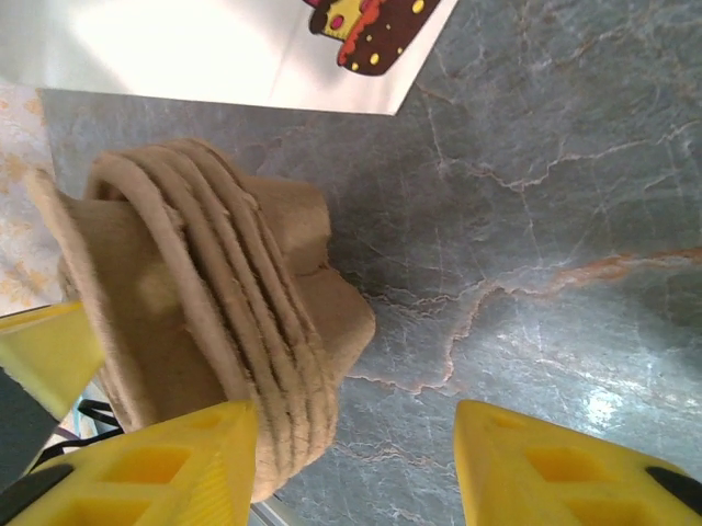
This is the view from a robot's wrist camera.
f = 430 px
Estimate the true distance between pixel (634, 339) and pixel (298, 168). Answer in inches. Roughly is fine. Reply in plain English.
The distance of pixel (634, 339) from pixel (298, 168) is about 5 in.

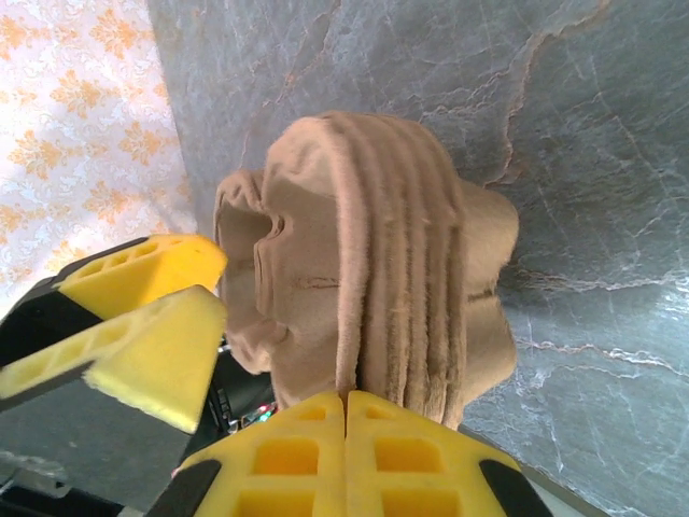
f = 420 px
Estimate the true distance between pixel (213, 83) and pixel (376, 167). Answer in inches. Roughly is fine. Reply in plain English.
The distance of pixel (213, 83) from pixel (376, 167) is about 14 in.

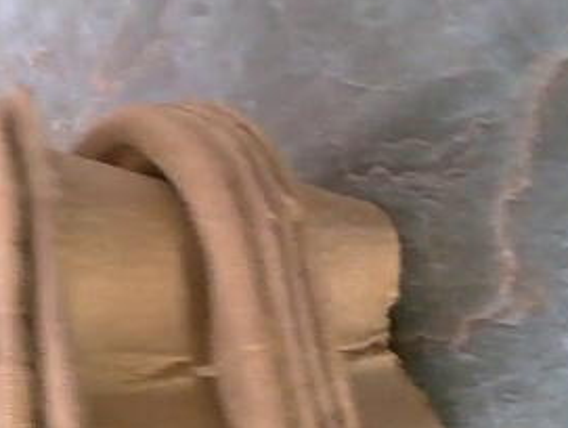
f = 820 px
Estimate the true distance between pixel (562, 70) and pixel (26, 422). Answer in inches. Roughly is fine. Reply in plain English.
The distance of pixel (562, 70) from pixel (26, 422) is about 4 in.

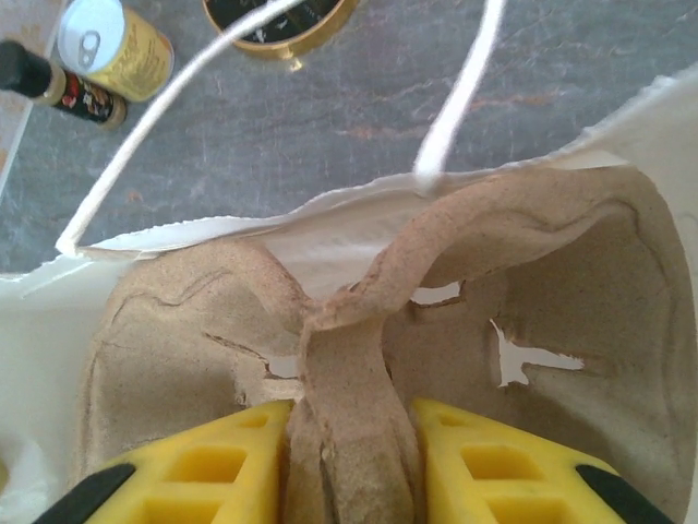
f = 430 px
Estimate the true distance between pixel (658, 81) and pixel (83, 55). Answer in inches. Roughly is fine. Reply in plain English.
The distance of pixel (658, 81) from pixel (83, 55) is about 18 in.

